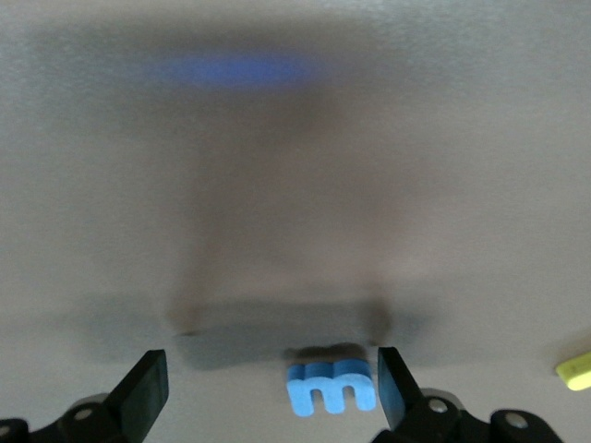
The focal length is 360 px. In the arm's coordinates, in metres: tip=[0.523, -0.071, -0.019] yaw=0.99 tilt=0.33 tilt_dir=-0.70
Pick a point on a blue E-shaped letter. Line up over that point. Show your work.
Blue E-shaped letter: pixel (331, 389)
Where the gripper would land: (274, 352)
Offset right in the picture ≈ 0.026 m
Offset up in the picture ≈ 0.000 m
Picture right, in the arm's axes = (cos(yaw), sin(yaw)) = (cos(0.99), sin(0.99)) = (0.549, 0.836)
Picture up, in the arm's axes = (-sin(yaw), cos(yaw)) = (-0.836, 0.549)
Move = offset right × picture right + offset up × picture up = 0.026 × (0.549, 0.836) + 0.000 × (-0.836, 0.549) = (0.014, 0.022) m
Goal = tip + move = (0.523, -0.071) + (0.014, 0.022) = (0.537, -0.049) m
Distance to move = √(0.014² + 0.022²) = 0.026 m
Lined up before the move (within 0.02 m)? 0.026 ≥ 0.02, so no
